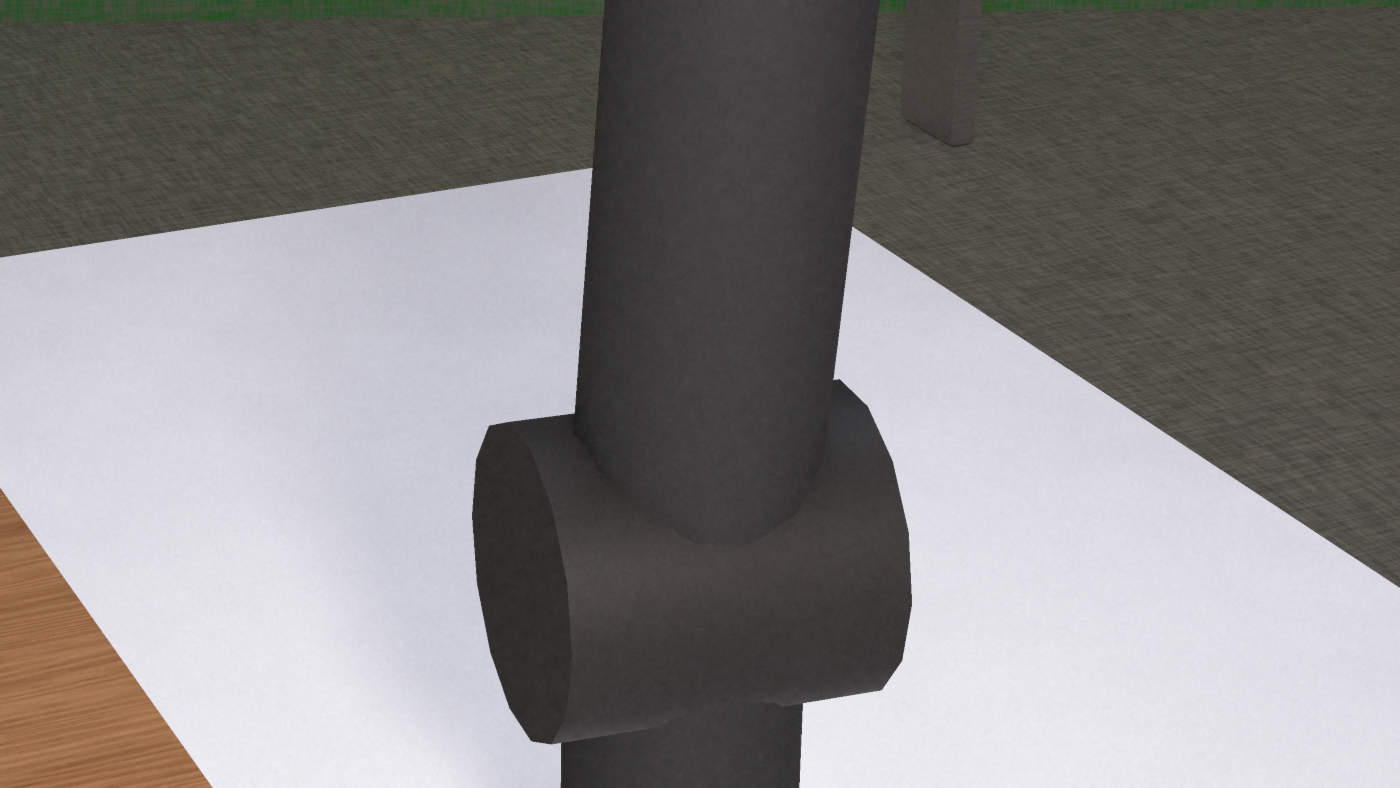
Taking depth into account, the point at column 555, row 710 and the point at column 149, row 176 are 327.7 centimeters apart.
Taking depth into account, the point at column 157, row 635 and the point at column 459, row 88 are 330.7 centimeters apart.
Taking depth into account, the point at column 617, row 119 and the point at column 1084, row 102 are 362.6 centimeters apart.
Of the point at column 149, row 176 and the point at column 157, row 635, the one nearer the lens is the point at column 157, row 635.
In this image, the depth of the point at column 617, row 119 is roughly 59.1 centimeters.
Between the point at column 625, row 416 and the point at column 1084, row 102, the one lying at greater depth is the point at column 1084, row 102.
Out of the point at column 555, row 710 and the point at column 459, row 88, the one further from the camera is the point at column 459, row 88.
